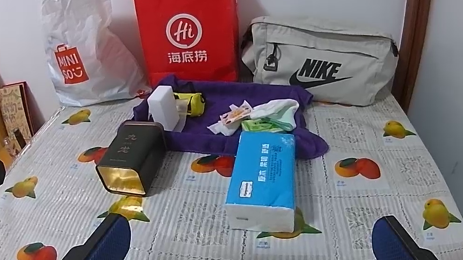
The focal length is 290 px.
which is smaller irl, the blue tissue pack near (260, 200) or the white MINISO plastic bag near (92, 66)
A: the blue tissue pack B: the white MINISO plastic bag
A

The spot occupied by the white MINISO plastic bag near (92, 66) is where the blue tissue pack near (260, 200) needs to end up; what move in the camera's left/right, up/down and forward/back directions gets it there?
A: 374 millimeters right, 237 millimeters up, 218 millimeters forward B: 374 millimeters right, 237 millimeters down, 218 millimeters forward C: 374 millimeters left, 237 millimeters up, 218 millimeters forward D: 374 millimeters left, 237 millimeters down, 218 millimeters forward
C

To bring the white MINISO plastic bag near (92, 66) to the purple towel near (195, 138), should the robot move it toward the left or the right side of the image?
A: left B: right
B

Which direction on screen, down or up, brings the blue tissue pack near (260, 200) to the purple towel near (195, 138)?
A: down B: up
B

